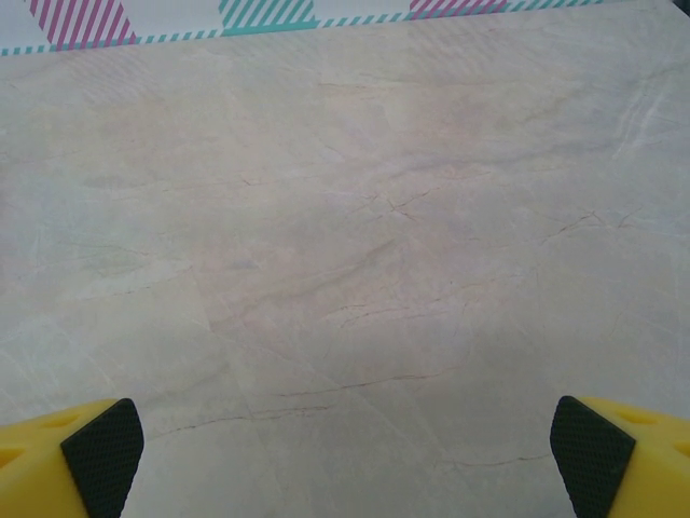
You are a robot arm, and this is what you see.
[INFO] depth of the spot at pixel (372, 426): 6.2 in
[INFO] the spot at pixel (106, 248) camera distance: 8.9 in
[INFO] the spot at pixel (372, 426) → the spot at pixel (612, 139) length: 8.5 in
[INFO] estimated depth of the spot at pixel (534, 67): 11.7 in
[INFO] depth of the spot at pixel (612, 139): 9.6 in
